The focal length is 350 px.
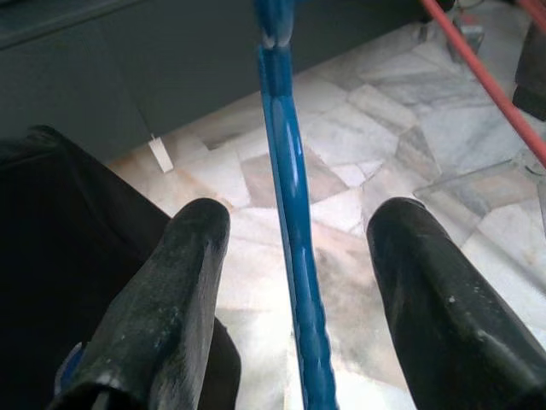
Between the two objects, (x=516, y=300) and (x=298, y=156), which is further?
(x=516, y=300)

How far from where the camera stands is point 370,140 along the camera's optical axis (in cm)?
111.6

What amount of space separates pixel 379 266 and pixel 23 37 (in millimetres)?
786

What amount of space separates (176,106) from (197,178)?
0.27 m

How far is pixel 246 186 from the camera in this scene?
1.06m

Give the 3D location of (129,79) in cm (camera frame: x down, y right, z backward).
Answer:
(-28.5, -33.3, -77.9)

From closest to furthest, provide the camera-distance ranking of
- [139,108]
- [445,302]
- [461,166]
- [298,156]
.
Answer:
[445,302]
[298,156]
[139,108]
[461,166]

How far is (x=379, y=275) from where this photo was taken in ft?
0.31

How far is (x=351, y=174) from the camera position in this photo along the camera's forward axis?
3.406 feet

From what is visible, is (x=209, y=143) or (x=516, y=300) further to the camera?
(x=209, y=143)

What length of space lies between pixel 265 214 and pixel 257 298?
0.813 ft

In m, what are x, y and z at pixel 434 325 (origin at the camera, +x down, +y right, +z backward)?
(0.022, 0.029, -0.064)

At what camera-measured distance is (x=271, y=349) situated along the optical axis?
2.501 ft

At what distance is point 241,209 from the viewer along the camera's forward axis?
3.295ft

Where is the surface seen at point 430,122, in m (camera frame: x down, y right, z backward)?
(-0.274, 0.508, -1.137)

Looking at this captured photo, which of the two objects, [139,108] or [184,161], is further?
[184,161]

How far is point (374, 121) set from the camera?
116.8 cm

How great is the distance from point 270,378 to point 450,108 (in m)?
1.02

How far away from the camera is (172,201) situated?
1.05 meters

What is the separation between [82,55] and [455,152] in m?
1.01

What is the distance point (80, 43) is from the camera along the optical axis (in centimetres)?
67.6

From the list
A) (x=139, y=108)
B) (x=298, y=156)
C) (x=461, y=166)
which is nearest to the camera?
(x=298, y=156)
